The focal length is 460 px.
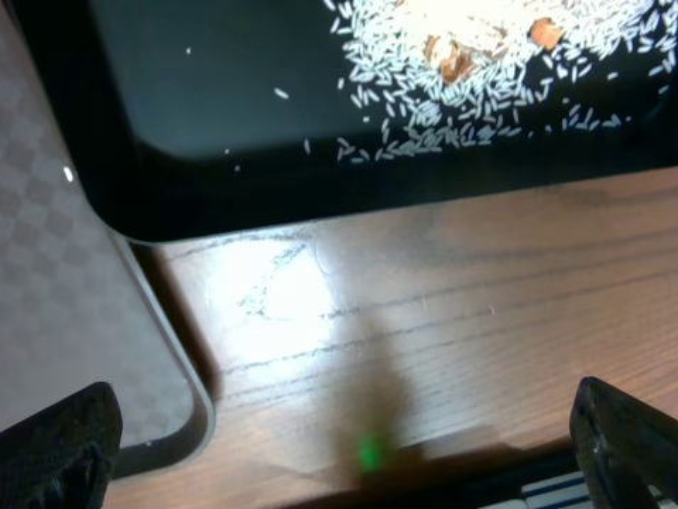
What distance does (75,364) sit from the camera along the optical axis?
0.845ft

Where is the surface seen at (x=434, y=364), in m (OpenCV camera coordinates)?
(0.058, 0.066, 0.277)

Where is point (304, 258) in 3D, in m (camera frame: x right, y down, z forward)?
(-0.018, 0.002, 0.242)

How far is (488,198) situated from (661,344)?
0.157 metres

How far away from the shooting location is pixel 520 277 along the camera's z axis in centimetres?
25.5

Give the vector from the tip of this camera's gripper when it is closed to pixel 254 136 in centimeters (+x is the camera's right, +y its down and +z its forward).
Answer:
(-3.8, -8.9, 11.6)

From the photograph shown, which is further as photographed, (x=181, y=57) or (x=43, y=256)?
(x=43, y=256)

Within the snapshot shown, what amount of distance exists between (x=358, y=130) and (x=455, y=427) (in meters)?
0.203

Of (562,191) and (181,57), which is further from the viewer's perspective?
(562,191)

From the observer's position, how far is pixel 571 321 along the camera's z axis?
0.886 ft

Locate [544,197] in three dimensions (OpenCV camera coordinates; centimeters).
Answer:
(10.6, -2.9, 23.6)

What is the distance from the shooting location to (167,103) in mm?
202

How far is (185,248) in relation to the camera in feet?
0.772

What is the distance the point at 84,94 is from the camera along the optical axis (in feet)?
0.589

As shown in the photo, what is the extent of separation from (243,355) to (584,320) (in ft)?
0.659

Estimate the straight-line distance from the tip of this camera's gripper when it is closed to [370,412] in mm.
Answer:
206

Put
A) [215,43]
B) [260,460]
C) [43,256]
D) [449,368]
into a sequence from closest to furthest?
[215,43] < [43,256] < [449,368] < [260,460]

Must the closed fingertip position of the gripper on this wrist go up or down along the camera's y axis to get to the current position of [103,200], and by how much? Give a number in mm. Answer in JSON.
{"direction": "up", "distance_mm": 57}

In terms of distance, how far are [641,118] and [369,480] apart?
0.889ft

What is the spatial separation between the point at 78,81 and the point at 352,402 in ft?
0.728

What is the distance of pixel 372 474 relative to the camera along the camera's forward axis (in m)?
0.313

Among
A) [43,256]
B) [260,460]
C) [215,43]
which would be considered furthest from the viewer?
[260,460]

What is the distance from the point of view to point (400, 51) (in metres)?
0.198

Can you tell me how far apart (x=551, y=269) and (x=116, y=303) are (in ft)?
0.778

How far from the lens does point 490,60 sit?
201 mm

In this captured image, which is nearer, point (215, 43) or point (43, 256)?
point (215, 43)

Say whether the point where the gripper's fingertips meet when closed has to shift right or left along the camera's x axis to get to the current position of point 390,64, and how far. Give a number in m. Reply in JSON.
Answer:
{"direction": "right", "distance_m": 0.023}
